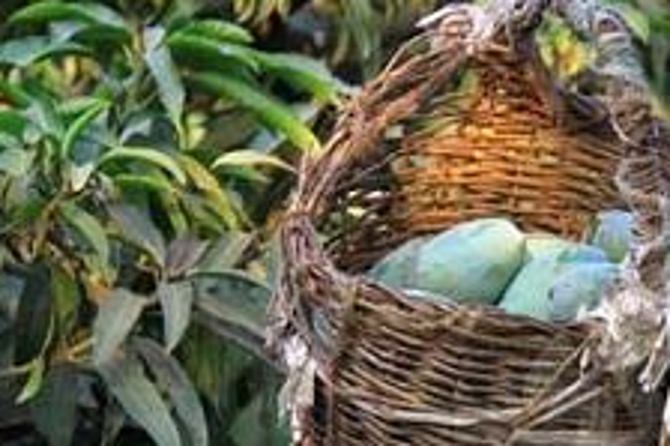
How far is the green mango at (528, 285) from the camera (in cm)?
348.8
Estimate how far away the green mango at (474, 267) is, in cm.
353.0
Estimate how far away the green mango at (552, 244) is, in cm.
358.0
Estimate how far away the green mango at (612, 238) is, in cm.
367.4
